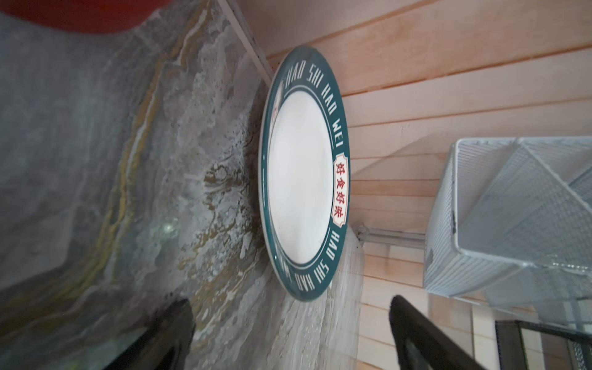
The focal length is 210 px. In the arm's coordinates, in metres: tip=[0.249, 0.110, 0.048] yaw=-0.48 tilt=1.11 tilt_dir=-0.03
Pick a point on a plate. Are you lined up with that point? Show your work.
Plate: at (303, 140)
Going straight down, the gripper lands at: (220, 287)
Gap right in the picture ≈ 0.092 m
Gap up in the picture ≈ 0.086 m
Picture right, in the arm's axes = (cos(yaw), sin(yaw)) = (cos(-0.48), sin(-0.48)) = (0.887, -0.462)
Picture up, in the arm's axes = (-sin(yaw), cos(yaw)) = (0.462, 0.887)
Move = gap right × picture right + gap up × picture up = 0.092 × (0.887, -0.462) + 0.086 × (0.462, 0.887) = (0.121, 0.034) m
New position = tip + move = (0.249, 0.110) + (0.121, 0.034) = (0.370, 0.144) m
Length of the move = √(0.121² + 0.034²) = 0.126 m
Lined up (within 0.02 m)? 0.126 ≥ 0.02, so no
